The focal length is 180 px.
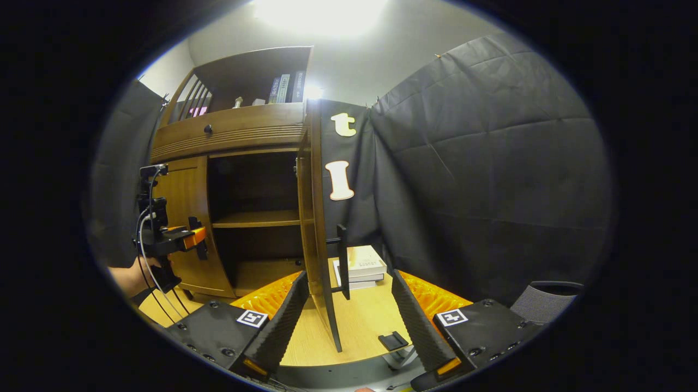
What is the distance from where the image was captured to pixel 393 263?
3.425 feet

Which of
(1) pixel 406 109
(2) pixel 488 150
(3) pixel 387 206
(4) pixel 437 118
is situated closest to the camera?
(2) pixel 488 150

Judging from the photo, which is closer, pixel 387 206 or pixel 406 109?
pixel 406 109

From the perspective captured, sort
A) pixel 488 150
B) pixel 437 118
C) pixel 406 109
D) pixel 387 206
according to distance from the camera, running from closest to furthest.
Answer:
1. pixel 488 150
2. pixel 437 118
3. pixel 406 109
4. pixel 387 206

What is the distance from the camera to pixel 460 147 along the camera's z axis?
58.5cm

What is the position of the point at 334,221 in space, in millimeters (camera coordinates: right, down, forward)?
(-105, 161, 1168)

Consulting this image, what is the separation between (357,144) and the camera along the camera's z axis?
128.3cm

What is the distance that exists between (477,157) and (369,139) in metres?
0.925

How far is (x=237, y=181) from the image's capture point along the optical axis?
0.652 metres

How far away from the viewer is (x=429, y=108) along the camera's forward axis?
2.326 feet

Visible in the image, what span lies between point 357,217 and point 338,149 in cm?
57.1

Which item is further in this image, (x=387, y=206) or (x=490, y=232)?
(x=387, y=206)

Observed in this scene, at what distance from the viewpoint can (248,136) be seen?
0.394 m

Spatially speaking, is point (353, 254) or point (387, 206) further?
point (387, 206)

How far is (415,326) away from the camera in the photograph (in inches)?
2.80

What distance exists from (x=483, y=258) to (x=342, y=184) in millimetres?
987

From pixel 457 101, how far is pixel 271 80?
908 mm

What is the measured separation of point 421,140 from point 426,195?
32.4cm

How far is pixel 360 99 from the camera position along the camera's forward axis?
1.399m

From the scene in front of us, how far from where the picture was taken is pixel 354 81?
1.347 metres

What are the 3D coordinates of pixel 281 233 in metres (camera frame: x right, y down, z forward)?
(-0.324, 0.179, 0.764)

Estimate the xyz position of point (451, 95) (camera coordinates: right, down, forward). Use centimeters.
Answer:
(46.2, -54.3, 55.6)

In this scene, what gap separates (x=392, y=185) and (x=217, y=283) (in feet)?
3.575
